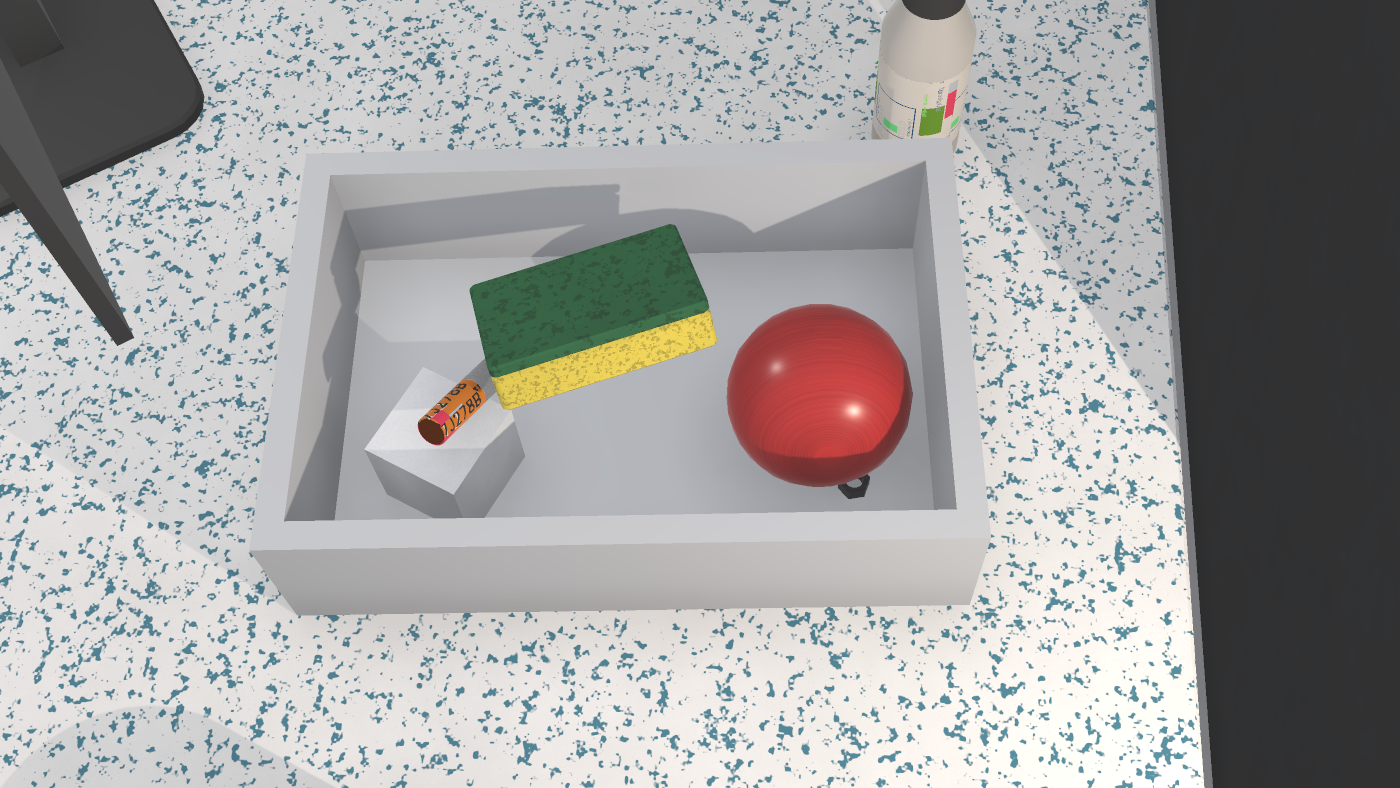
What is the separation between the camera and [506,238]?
77.3 cm

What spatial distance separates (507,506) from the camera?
72.3 centimetres

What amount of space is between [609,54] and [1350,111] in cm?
59.1

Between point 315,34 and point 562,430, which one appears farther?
point 315,34

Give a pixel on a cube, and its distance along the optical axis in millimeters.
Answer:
[450,465], 682 millimeters

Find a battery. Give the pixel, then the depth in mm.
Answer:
(457, 406), 673 mm

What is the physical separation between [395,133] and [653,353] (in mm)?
247

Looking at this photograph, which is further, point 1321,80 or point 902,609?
point 1321,80

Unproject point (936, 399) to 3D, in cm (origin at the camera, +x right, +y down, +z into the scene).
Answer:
(10.5, 0.2, 69.7)

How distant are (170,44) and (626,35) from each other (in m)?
0.25

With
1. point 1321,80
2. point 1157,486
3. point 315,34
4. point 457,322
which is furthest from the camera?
point 1321,80

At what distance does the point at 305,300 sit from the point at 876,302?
271mm

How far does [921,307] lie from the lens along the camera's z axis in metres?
0.75

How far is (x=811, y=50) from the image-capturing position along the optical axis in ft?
2.79

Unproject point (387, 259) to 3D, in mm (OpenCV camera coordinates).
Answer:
(-157, -68, 789)

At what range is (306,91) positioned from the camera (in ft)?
2.78

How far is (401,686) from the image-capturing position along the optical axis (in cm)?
68.7

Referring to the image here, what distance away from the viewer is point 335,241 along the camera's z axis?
28.90 inches

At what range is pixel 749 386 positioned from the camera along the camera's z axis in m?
0.67
